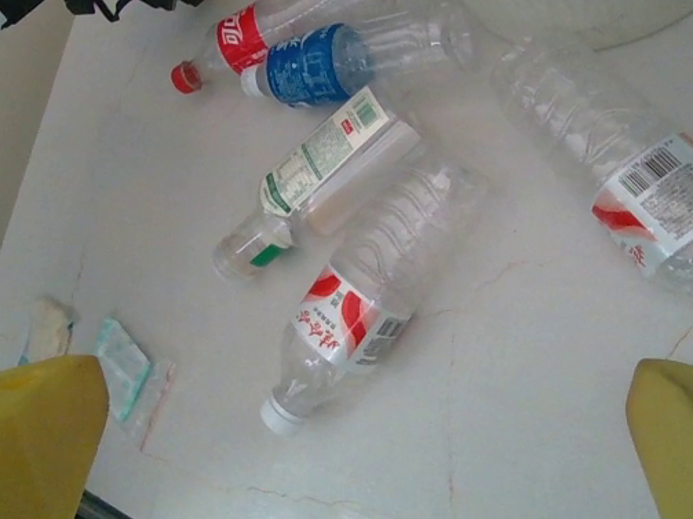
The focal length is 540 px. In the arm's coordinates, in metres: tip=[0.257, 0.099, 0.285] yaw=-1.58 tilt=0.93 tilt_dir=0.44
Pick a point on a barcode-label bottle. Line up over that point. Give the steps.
Barcode-label bottle: pixel (650, 203)
Where the gripper would land: (600, 381)
Gap right in the image ≈ 0.044 m
Gap up in the image ≈ 0.084 m
Image right, in the arm's axes = (cos(yaw), sin(yaw)) = (cos(-1.58), sin(-1.58)) = (-0.009, -1.000)
Image up, in the arm's axes = (-sin(yaw), cos(yaw)) = (1.000, -0.009)
Move = gap right × image right + gap up × image up = 0.044 × (-0.009, -1.000) + 0.084 × (1.000, -0.009) = (0.084, -0.045) m
New position = tip + move = (0.257, 0.099) + (0.084, -0.045) = (0.341, 0.054) m
Length of the move = √(0.084² + (-0.045)²) = 0.095 m
Lined up to begin with (within 0.02 m)? 0.095 ≥ 0.02, so no
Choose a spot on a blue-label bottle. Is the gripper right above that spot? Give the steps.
Blue-label bottle: pixel (313, 66)
Where the gripper would land: (600, 381)
Gap right in the image ≈ -0.169 m
Gap up in the image ≈ 0.231 m
Image right, in the arm's axes = (cos(yaw), sin(yaw)) = (cos(-1.58), sin(-1.58)) = (-0.009, -1.000)
Image up, in the arm's axes = (-sin(yaw), cos(yaw)) = (1.000, -0.009)
Move = gap right × image right + gap up × image up = -0.169 × (-0.009, -1.000) + 0.231 × (1.000, -0.009) = (0.233, 0.167) m
New position = tip + move = (0.257, 0.099) + (0.233, 0.167) = (0.490, 0.266) m
Length of the move = √(0.233² + 0.167²) = 0.287 m
Lined up (within 0.02 m)? 0.287 ≥ 0.02, so no
